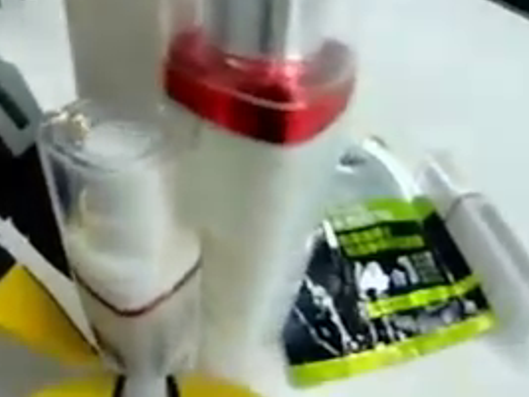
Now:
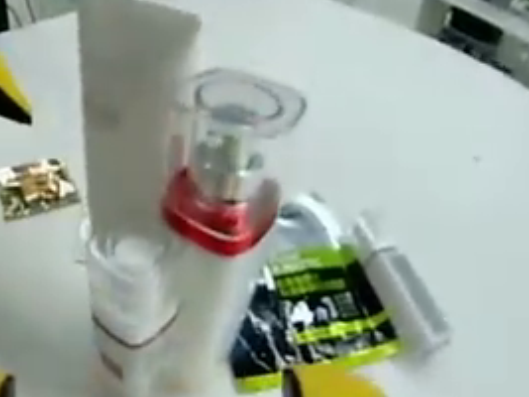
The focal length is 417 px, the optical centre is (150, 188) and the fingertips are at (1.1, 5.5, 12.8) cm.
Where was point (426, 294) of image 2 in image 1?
[522, 251]
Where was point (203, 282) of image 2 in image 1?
[238, 194]
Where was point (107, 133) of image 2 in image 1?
out of view
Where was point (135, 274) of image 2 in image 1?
[114, 171]
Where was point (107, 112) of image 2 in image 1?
out of view
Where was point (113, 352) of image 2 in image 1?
[102, 324]
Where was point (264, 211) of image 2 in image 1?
[329, 83]
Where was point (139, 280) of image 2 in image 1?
[123, 183]
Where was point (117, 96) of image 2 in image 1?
out of view
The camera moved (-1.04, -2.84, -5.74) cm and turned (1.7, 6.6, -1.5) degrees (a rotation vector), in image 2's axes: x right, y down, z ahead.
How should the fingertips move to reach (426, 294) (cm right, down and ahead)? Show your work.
Same point in image 1: (522, 251)
Lens distortion: too large to triangulate
Depth by eye: about 22.6 cm
Right of the camera: about 18.3 cm
Down from the camera: about 7.0 cm
From the fingertips = (right, down, depth) - fingertips = (18.3, 7.0, 22.6) - (1.1, 5.5, 12.8) = (17.2, 1.5, 9.8) cm
Is that point where the fingertips would close? no
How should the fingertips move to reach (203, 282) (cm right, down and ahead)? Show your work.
Same point in image 1: (238, 194)
Lens distortion: small
Without the rotation = (238, 194) rotated by (-1.7, -6.6, 1.5) degrees = (189, 208)
Shift in y = 208 - 282 = -74 px
Pixels from centre = 208 - 188 = 20 px
Depth = (focal length * move down - pixels from centre * move ahead) / shift = (417 * (-2.84) - 20 * (-5.74)) / (-74) = (-1184.28 - (-114.8)) / (-74) = -1069.48 / (-74) = 14.5 cm
Right of the camera = (x - centre x) * depth / focal length = (203 - 150) * 14.5 / 417 = 1.8 cm
Down from the camera = (y - centre y) * depth / focal length = (282 - 188) * 14.5 / 417 = 3.3 cm
From the fingertips = (right, down, depth) - fingertips = (1.8, 3.3, 14.5) - (1.1, 5.5, 12.8) = (0.7, -2.2, 1.7) cm
Is that point where the fingertips would close? no
